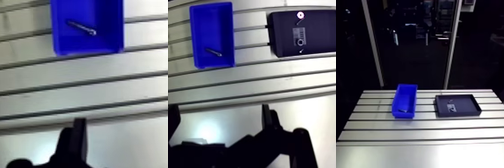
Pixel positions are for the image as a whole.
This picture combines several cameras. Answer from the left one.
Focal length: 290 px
What is the depth value of the desk at (150,89)? Report lengths in centimeters. Number only.
Answer:
51.0
Range to the spot at pixel (142,27)? Report lengths in centimeters. Number only.
Answer:
47.1
How far into the scene is the spot at pixel (44,54), counting from the camera? Report lengths in centimeters. Number only.
Answer:
49.3
How far does the camera sit from the spot at pixel (132,86)? Report lengths in centimeters. Number only.
Answer:
50.9
